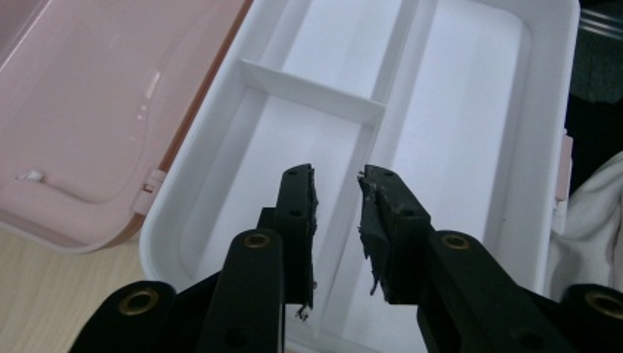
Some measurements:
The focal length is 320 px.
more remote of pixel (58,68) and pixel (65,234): pixel (58,68)
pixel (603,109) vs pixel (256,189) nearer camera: pixel (256,189)
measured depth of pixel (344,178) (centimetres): 25.6
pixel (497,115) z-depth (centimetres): 27.6
